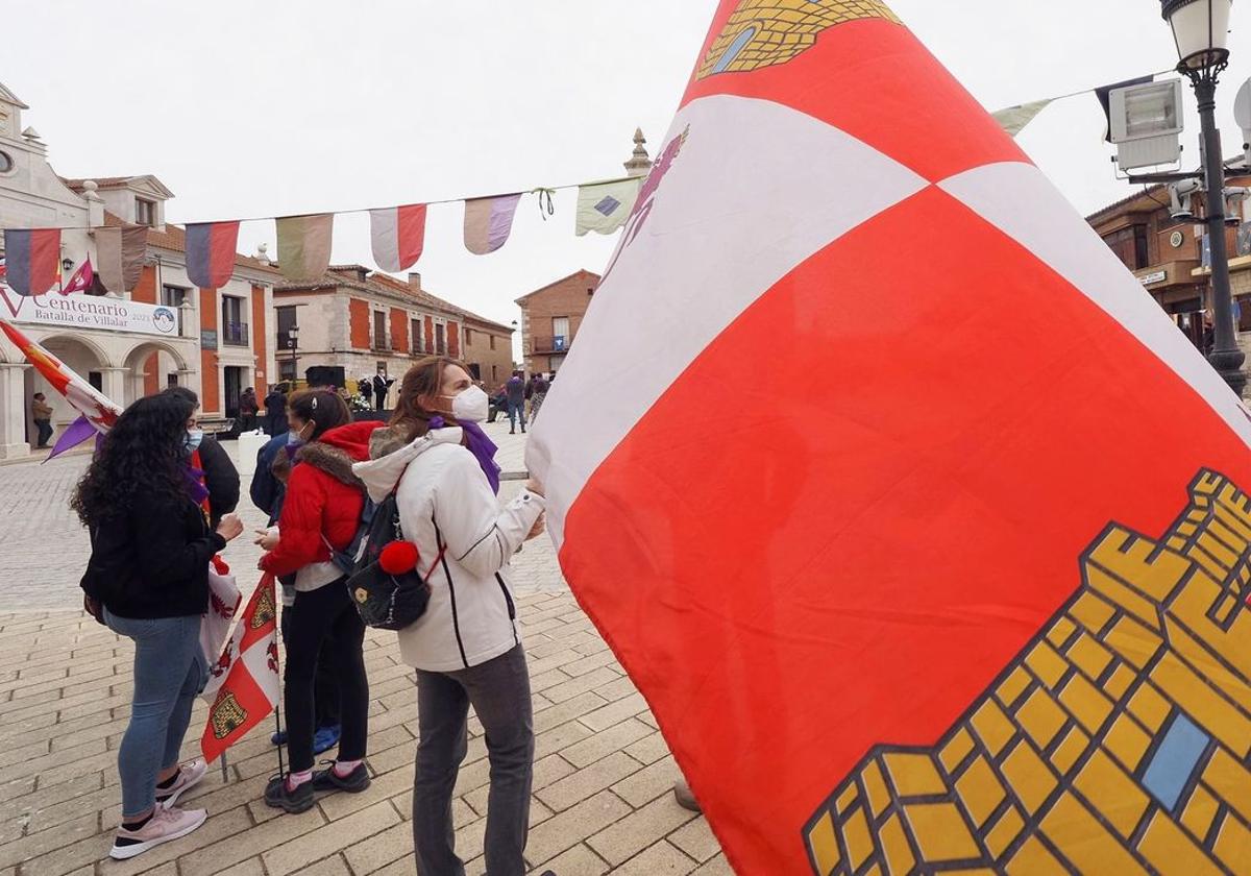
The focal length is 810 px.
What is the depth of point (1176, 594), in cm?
132.0
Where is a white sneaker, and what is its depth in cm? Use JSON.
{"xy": [155, 831], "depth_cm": 279.9}
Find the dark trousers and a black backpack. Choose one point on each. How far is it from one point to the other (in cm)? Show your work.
Dark trousers: pixel (342, 656), depth ~ 308.6 cm
Black backpack: pixel (377, 582), depth ~ 227.9 cm
Offset across the image ~ 57.2 cm
Depth offset = 308.6 - 227.9 = 80.7 cm
Distance = sqrt(offset across the image**2 + depth offset**2) = sqrt(57.2**2 + 80.7**2) = 98.9 cm
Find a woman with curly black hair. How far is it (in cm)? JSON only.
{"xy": [150, 603], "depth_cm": 271.2}
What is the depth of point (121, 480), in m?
2.641
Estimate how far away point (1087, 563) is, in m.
1.329
